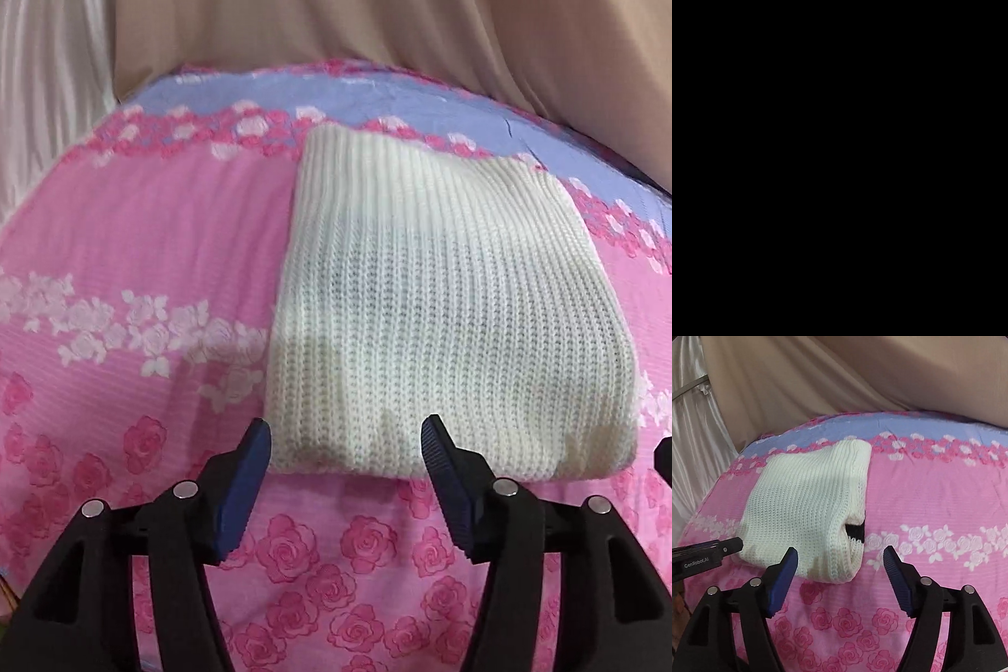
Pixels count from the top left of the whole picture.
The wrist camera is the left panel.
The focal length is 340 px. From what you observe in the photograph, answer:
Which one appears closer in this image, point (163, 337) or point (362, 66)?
point (163, 337)

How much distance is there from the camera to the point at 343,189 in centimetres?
20.4

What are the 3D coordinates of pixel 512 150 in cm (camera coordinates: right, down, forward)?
(24.1, -25.5, 36.8)

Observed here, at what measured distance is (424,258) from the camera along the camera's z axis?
7.42 inches

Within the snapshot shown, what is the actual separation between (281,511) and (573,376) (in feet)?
0.637

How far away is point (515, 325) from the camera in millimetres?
178

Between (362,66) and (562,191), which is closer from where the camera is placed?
(562,191)

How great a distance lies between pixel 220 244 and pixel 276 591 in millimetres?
256

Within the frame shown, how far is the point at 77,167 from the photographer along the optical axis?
311 mm

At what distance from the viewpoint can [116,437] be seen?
19.1 centimetres

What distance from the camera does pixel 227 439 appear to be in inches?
7.74

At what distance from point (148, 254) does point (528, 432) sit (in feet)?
1.035

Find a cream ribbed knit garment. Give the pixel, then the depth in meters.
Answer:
[433,313], 0.181 meters

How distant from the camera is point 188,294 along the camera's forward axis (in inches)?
9.47

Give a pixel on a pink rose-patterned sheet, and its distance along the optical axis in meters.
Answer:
(126, 285), 0.241 meters

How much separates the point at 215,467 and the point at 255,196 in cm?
26.5

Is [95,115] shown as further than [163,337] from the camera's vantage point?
Yes

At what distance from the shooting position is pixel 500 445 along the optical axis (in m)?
0.166

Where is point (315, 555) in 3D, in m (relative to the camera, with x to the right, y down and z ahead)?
(-0.013, 0.130, 0.171)
